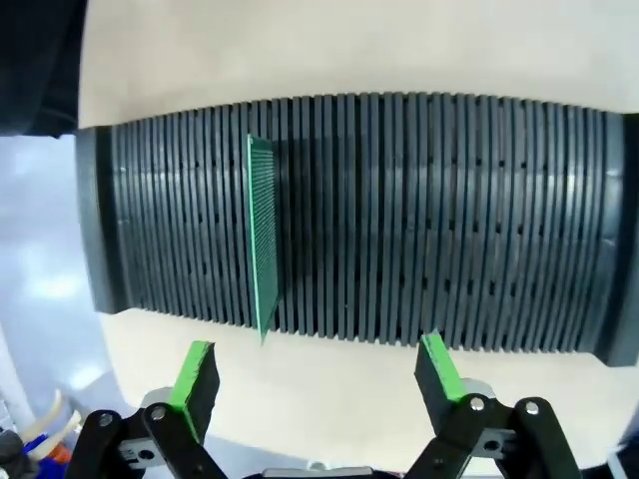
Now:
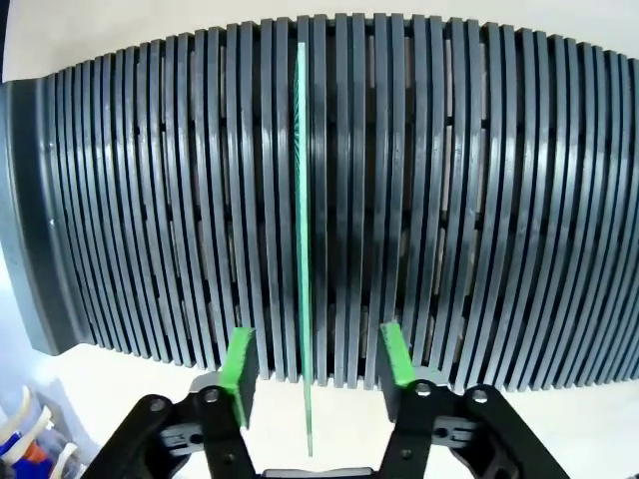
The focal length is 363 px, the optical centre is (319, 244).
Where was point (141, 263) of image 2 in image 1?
[181, 250]
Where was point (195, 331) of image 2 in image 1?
[212, 297]
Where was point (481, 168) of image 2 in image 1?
[387, 188]
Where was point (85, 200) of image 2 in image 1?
[145, 206]
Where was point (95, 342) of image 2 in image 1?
[142, 307]
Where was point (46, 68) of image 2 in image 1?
[116, 118]
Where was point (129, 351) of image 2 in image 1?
[167, 312]
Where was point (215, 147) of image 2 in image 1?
[227, 178]
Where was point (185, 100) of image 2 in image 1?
[209, 147]
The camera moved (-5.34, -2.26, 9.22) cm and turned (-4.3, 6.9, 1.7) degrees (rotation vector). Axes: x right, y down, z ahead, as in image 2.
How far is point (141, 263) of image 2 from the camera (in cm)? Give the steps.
Same point in image 1: (181, 250)
Lens distortion: too large to triangulate
Depth ≈ 18.1 cm
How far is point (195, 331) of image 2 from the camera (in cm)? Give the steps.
Same point in image 1: (212, 297)
Lens distortion: too large to triangulate
Depth ≈ 18.6 cm
